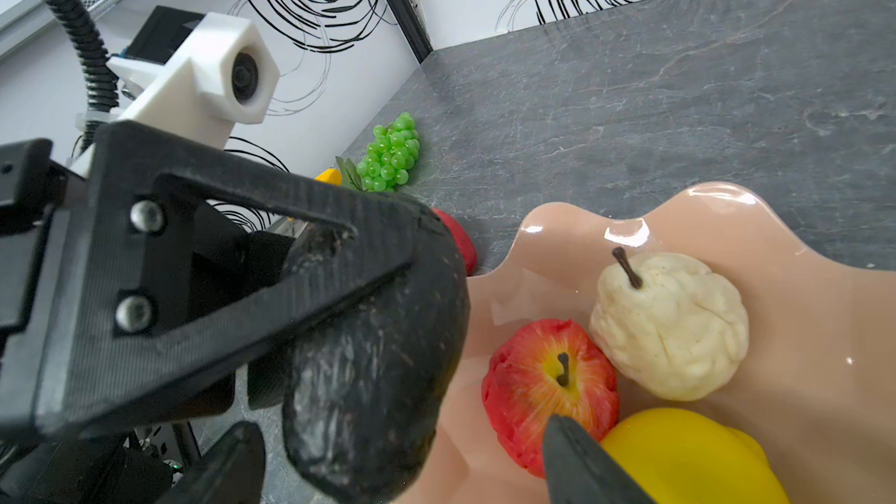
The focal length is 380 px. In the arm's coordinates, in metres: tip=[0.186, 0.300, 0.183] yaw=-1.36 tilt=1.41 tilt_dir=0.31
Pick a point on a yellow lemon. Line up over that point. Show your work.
Yellow lemon: pixel (696, 463)
Where the gripper would land: (397, 436)
Offset right in the image: about 0.064 m
Offset up in the image: about 0.017 m (as if seen from straight overhead; perspective puts the point's pixel below the landing spot)
Image right, in the arm's axes = (cos(yaw), sin(yaw)) = (cos(-1.36), sin(-1.36)) = (0.209, -0.978)
Image up, in the arm's axes = (-sin(yaw), cos(yaw)) = (0.978, 0.209)
Move = offset right * image right + offset up * image up = 0.064 * (0.209, -0.978) + 0.017 * (0.978, 0.209) = (0.030, -0.059) m
New position = tip + move = (0.186, 0.300) + (0.030, -0.059) = (0.216, 0.241) m
Length of the move = sqrt(0.030^2 + (-0.059)^2) = 0.066 m
Already lined up (within 0.02 m)? 0.066 >= 0.02, so no
